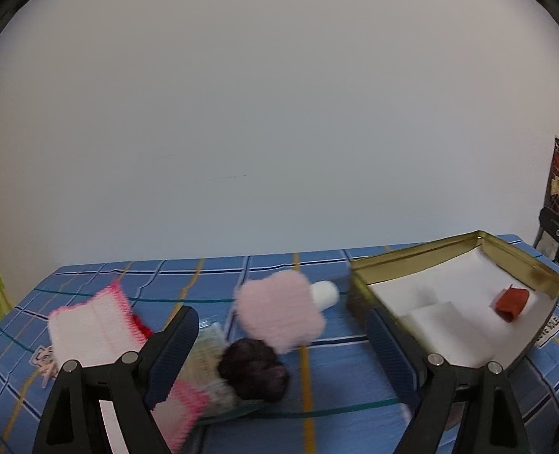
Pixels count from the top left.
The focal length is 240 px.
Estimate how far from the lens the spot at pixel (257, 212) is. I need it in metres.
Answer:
approx. 0.37 metres
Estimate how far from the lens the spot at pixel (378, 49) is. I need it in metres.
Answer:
approx. 0.25 metres
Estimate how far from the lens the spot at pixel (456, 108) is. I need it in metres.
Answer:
approx. 0.27 metres
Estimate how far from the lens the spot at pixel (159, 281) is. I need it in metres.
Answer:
approx. 0.35 metres
